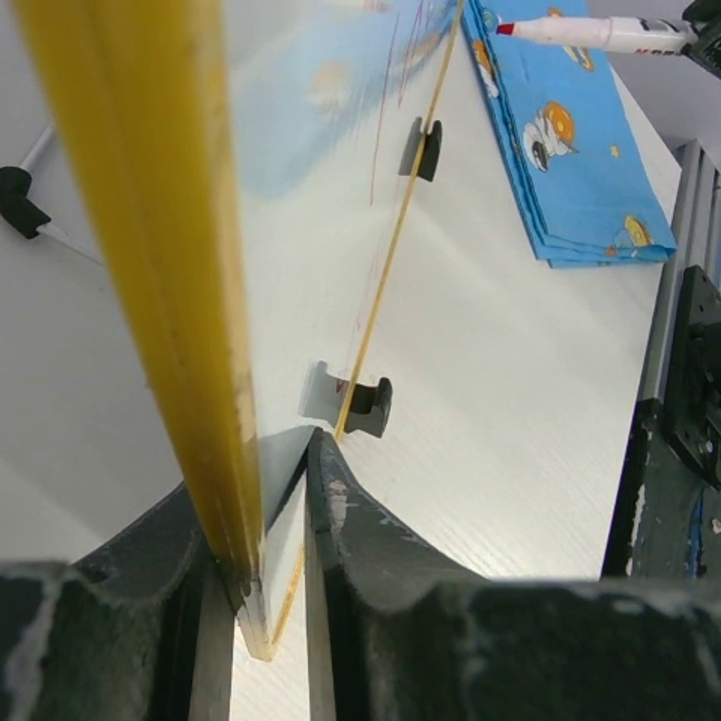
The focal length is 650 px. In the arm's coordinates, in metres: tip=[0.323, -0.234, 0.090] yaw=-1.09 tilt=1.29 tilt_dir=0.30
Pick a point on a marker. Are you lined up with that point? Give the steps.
Marker: at (639, 36)
Where the gripper would land if lowered vertically: (128, 496)
Offset right in the image: about 0.104 m
Offset up in the image: about 0.130 m
Image right, in the arm's axes = (cos(yaw), sin(yaw)) = (cos(-1.09), sin(-1.09)) = (0.462, -0.887)
Image up, in the arm's axes = (-sin(yaw), cos(yaw)) = (0.887, 0.462)
Move = offset right * image right + offset up * image up = 0.104 * (0.462, -0.887) + 0.130 * (0.887, 0.462) = (0.163, -0.032) m
Target = tip + move = (0.323, -0.234) + (0.163, -0.032) = (0.486, -0.266) m
Length of the move = sqrt(0.163^2 + (-0.032)^2) = 0.166 m
Lined up (within 0.02 m)? 0.166 >= 0.02, so no
